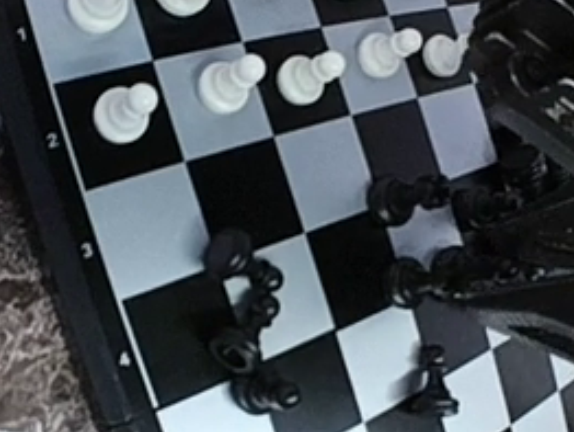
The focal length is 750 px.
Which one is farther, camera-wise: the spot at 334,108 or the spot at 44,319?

spot at 334,108

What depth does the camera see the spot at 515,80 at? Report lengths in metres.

0.128

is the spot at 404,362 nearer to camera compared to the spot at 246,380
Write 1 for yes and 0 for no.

0

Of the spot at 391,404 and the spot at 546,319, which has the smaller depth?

spot at 546,319

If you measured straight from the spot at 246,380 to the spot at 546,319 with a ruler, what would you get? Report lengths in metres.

0.086

